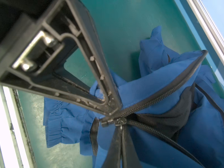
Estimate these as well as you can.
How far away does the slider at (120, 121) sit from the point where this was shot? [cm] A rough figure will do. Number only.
9

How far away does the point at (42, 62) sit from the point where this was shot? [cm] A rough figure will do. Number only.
6

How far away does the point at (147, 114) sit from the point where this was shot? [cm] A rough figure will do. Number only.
10

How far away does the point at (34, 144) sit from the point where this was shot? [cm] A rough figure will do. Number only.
26

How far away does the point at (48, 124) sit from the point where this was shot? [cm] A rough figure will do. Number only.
24

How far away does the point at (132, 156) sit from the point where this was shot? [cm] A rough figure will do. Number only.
6

